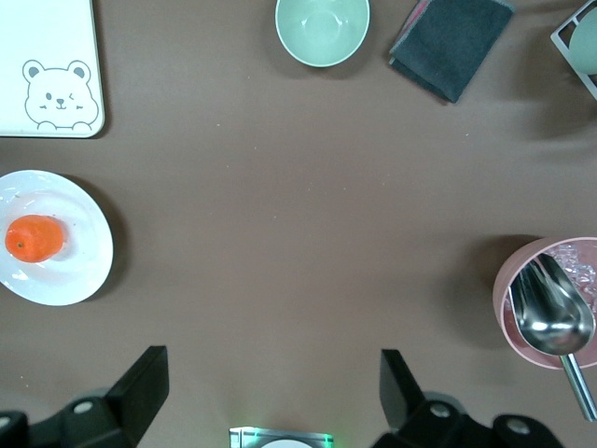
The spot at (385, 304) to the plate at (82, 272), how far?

0.512 m

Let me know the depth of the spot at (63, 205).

0.582 m

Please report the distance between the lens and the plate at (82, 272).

0.604 m

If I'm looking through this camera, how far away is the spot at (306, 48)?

0.501 m

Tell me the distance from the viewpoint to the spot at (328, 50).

0.501 m

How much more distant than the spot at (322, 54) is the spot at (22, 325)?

0.149 m

